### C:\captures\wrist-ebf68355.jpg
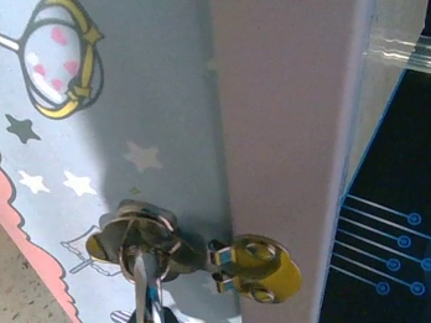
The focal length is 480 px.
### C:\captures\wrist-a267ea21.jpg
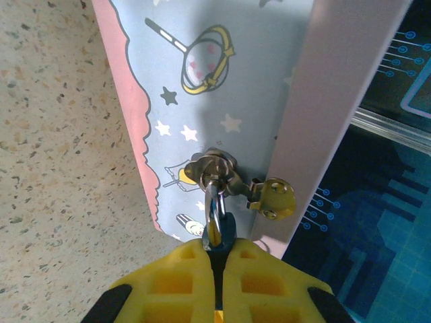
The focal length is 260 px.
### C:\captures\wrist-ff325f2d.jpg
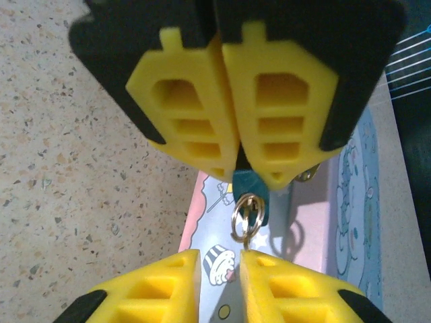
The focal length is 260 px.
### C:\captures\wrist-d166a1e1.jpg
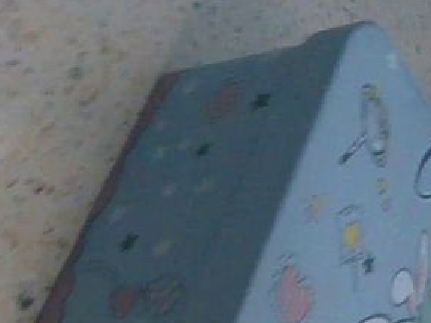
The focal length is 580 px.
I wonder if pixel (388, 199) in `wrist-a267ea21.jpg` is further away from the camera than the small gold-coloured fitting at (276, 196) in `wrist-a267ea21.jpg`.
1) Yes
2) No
1
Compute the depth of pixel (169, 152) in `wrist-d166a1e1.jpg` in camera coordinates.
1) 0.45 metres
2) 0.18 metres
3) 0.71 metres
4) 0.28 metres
2
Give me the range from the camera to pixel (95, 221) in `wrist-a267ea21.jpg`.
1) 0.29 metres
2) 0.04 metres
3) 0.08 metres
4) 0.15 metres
4
